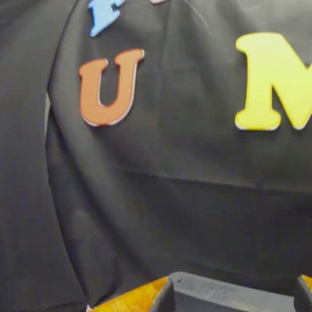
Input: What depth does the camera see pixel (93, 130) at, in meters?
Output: 0.718
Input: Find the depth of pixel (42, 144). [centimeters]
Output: 81.9
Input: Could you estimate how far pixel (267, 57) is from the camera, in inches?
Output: 17.1
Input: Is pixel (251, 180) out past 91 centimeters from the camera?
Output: No.
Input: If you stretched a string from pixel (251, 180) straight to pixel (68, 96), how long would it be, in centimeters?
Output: 64.4
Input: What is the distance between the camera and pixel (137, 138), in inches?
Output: 24.6
